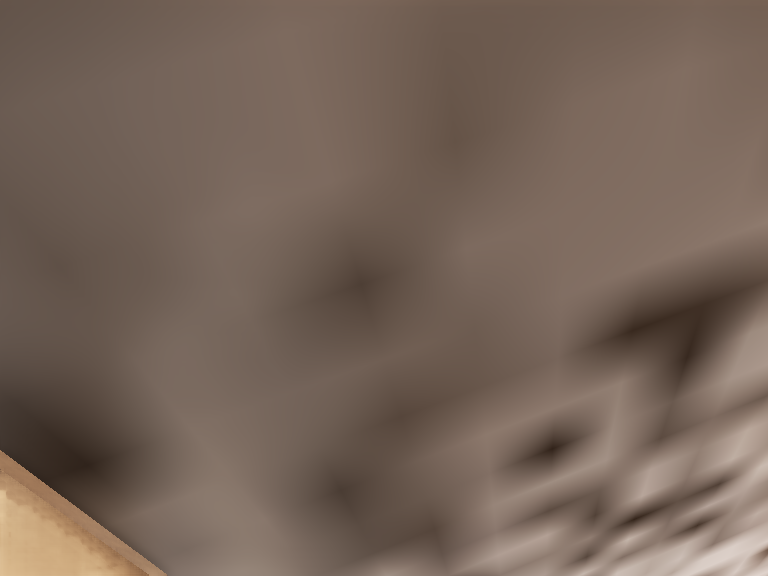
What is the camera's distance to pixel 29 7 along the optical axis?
0.210 feet

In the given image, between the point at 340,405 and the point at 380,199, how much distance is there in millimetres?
64

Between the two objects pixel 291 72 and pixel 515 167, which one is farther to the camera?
pixel 515 167

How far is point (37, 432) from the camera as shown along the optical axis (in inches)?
4.19

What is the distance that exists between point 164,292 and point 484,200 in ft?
0.24

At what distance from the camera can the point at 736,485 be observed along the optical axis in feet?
0.87

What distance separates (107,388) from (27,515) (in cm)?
4.0

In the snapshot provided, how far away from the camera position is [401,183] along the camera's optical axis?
0.313 feet

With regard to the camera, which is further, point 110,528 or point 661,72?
point 110,528

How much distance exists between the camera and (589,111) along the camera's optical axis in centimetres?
9.8

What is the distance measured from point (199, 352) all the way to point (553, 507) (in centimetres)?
18.4

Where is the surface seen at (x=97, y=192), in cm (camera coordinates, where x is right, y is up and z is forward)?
(-5.1, 1.7, 8.0)

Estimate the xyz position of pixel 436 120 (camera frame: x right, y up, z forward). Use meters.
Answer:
(0.010, 0.033, 0.090)

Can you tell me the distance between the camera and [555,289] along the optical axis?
5.01 inches

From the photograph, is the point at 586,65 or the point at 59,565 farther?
the point at 59,565

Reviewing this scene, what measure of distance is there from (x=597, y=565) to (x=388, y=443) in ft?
0.73

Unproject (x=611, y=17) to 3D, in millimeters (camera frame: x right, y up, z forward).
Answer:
(44, 52, 88)

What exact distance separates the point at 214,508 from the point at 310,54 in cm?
13.3

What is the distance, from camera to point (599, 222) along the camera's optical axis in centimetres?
11.7

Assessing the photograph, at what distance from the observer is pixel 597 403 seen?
0.17 meters

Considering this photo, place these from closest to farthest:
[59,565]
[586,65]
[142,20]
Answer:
[142,20] → [586,65] → [59,565]

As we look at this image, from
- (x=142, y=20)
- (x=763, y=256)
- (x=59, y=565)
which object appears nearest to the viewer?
(x=142, y=20)

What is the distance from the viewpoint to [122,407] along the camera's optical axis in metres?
0.11
